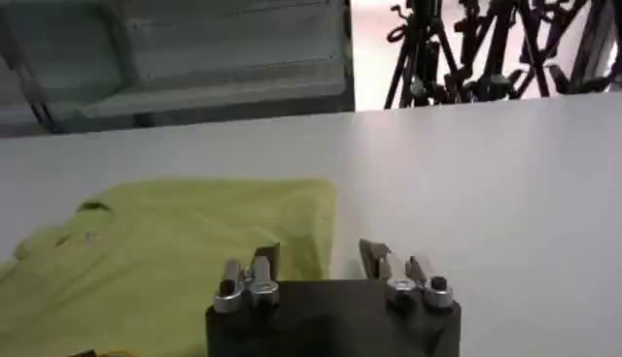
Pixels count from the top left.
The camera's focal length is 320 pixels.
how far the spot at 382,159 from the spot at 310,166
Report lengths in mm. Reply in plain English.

The straight-line distance between the spot at 382,159 and the spot at 310,166 is 87 mm.

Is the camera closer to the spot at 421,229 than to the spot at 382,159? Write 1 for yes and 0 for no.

1

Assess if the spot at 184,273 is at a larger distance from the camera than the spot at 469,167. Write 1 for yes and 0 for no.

0

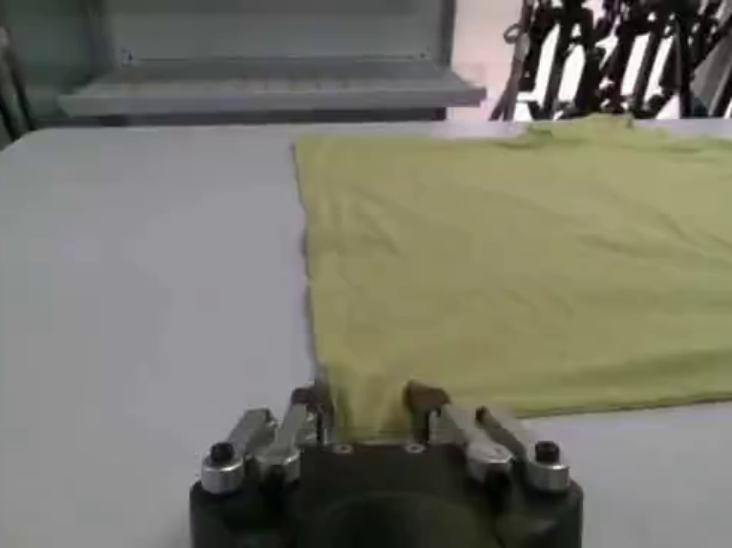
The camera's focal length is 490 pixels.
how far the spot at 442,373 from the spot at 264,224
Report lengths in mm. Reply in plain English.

The straight-line distance between the spot at 442,373 and the spot at 264,224 is 196 mm.

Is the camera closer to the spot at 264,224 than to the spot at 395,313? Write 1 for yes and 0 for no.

0

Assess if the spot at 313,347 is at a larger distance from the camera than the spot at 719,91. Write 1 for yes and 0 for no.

0

